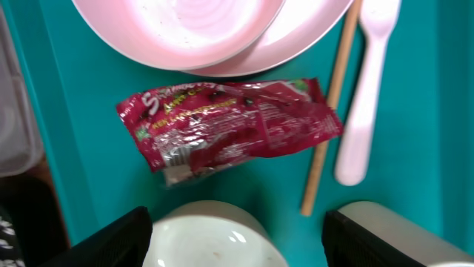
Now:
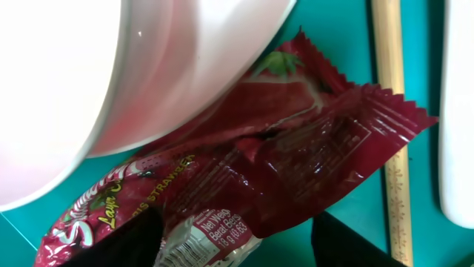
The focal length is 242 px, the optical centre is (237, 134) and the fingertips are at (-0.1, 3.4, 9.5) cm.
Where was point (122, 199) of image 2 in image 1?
[185, 101]
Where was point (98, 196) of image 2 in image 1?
[182, 91]
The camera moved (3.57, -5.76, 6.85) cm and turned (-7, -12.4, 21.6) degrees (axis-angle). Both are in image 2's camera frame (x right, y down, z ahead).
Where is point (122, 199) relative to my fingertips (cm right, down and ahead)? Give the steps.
Same point in image 1: (185, 101)
Lens distortion: small
Without the rotation = (185, 101) rotated by (7, 12.4, -21.6) degrees = (223, 84)
Disparity in y = 84 - 199 = -115 px
Pixels from centre = 84 - 134 = -50 px
Depth = (focal length * move down - pixels from centre * move ahead) / disparity = (242 * (-5.76) - (-50) * 6.85) / (-115) = (-1393.92 - (-342.5)) / (-115) = -1051.42 / (-115) = 9.1 cm
Right of the camera = (x - centre x) * depth / focal length = (122 - 237) * 9.1 / 242 = -4.3 cm
Down from the camera = (y - centre y) * depth / focal length = (199 - 134) * 9.1 / 242 = 2.4 cm
From the fingertips = (right, down, depth) - fingertips = (-4.3, 2.4, 9.1) - (-0.1, 3.4, 9.5) = (-4.2, -1.0, -0.4) cm
Is that point where the fingertips would close? maybe
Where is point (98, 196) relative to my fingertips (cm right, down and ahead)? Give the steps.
Same point in image 1: (182, 91)
Lens distortion: small
Without the rotation = (182, 91) rotated by (7, 12.4, -21.6) degrees = (216, 76)
Disparity in y = 76 - 196 = -120 px
Pixels from centre = 76 - 134 = -58 px
Depth = (focal length * move down - pixels from centre * move ahead) / disparity = (242 * (-5.76) - (-58) * 6.85) / (-120) = (-1393.92 - (-397.3)) / (-120) = -996.62 / (-120) = 8.3 cm
Right of the camera = (x - centre x) * depth / focal length = (98 - 237) * 8.3 / 242 = -4.8 cm
Down from the camera = (y - centre y) * depth / focal length = (196 - 134) * 8.3 / 242 = 2.1 cm
From the fingertips = (right, down, depth) - fingertips = (-4.8, 2.1, 8.3) - (-0.1, 3.4, 9.5) = (-4.7, -1.3, -1.2) cm
Is that point where the fingertips would close? maybe
